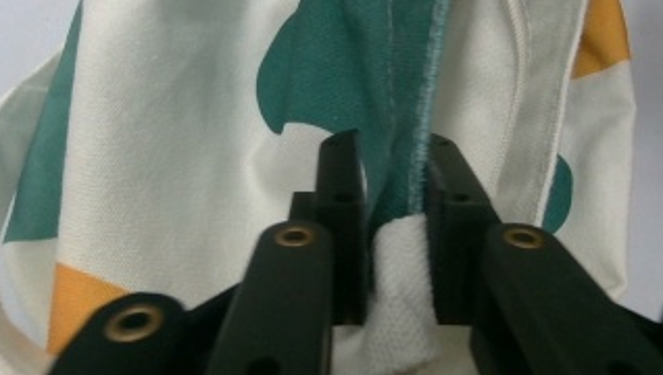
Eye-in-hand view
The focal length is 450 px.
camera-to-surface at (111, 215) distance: 10.9 cm
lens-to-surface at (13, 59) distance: 22.8 cm
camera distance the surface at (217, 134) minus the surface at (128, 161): 4.2 cm
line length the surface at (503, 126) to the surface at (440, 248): 5.9 cm
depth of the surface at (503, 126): 12.3 cm
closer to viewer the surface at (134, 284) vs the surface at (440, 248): the surface at (440, 248)
